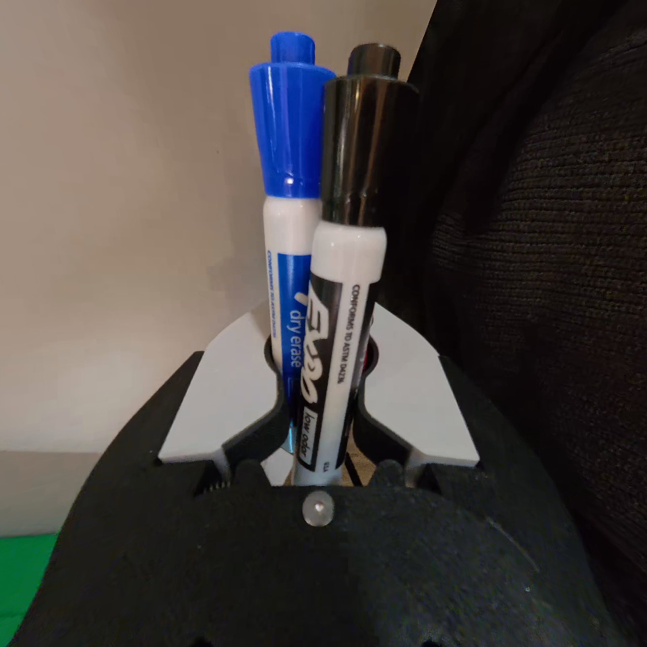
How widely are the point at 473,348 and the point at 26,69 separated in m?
0.308

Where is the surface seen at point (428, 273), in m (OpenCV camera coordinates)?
(0.098, -0.047, 0.252)

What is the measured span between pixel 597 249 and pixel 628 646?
0.232m

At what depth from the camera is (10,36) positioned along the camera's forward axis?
111mm

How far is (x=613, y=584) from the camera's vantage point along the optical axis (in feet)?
0.557

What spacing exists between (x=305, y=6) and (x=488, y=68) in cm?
13.4

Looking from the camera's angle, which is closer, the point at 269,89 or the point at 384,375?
the point at 269,89

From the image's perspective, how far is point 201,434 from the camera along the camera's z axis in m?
0.067

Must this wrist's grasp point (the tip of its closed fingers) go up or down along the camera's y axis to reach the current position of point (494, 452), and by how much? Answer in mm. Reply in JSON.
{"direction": "down", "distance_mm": 39}

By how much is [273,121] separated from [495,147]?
21.3 cm

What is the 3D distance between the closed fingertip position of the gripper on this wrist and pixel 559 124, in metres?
0.184

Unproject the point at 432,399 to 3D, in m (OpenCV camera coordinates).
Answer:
(0.031, 0.021, 0.077)

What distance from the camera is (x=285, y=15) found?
5.11 inches

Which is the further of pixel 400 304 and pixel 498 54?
pixel 400 304

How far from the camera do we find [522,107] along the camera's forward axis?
18.5cm

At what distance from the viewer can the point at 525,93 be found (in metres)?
0.185

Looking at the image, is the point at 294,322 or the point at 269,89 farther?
the point at 294,322

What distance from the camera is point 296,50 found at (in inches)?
2.07

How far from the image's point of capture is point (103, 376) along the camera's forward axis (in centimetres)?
17.5

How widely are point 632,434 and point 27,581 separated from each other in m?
0.392

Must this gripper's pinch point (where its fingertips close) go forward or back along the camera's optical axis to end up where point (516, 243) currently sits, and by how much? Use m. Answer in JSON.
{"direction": "forward", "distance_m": 0.043}

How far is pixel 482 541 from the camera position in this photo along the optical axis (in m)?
0.046

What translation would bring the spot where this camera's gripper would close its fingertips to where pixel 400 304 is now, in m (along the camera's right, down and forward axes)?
(0.082, -0.011, 0.139)

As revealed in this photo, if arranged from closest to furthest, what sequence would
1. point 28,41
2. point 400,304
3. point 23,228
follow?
point 28,41, point 23,228, point 400,304

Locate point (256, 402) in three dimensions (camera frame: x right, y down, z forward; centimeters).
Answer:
(-1.8, 2.2, 7.5)

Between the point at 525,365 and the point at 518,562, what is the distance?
19.4 cm

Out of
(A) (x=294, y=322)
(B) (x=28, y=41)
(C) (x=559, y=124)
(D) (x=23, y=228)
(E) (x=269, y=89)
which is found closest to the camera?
(E) (x=269, y=89)
